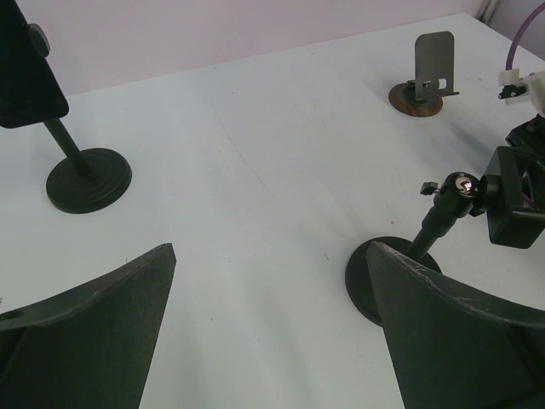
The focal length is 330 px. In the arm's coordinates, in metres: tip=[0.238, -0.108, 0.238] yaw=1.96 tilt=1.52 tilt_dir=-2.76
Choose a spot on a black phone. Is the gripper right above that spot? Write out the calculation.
Black phone: pixel (32, 98)
Spot straight below the gripper: (274, 362)
Error right in the picture ≈ -0.248 m
Error up in the picture ≈ 0.222 m
Picture right, in the arm's axes = (cos(yaw), sin(yaw)) = (cos(1.96), sin(1.96)) = (-0.379, 0.925)
Picture up, in the arm's axes = (-sin(yaw), cos(yaw)) = (-0.925, -0.379)
Move = error right · picture right + error up · picture up = -0.248 · (-0.379, 0.925) + 0.222 · (-0.925, -0.379) = (-0.111, -0.314) m
Target = tip + move = (0.238, -0.108) + (-0.111, -0.314) = (0.127, -0.422) m
Length of the move = √((-0.111)² + (-0.314)²) = 0.333 m
Lined up (within 0.02 m)? 0.333 ≥ 0.02, so no
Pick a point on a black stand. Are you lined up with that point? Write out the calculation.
Black stand: pixel (91, 178)
Spot straight below the gripper: (274, 362)
Error right in the picture ≈ -0.252 m
Error up in the picture ≈ 0.232 m
Picture right, in the arm's axes = (cos(yaw), sin(yaw)) = (cos(1.96), sin(1.96)) = (-0.379, 0.925)
Picture up, in the arm's axes = (-sin(yaw), cos(yaw)) = (-0.925, -0.379)
Move = error right · picture right + error up · picture up = -0.252 · (-0.379, 0.925) + 0.232 · (-0.925, -0.379) = (-0.119, -0.321) m
Target = tip + move = (0.238, -0.108) + (-0.119, -0.321) = (0.119, -0.429) m
Length of the move = √((-0.119)² + (-0.321)²) = 0.342 m
Lined up (within 0.02 m)? 0.342 ≥ 0.02, so no
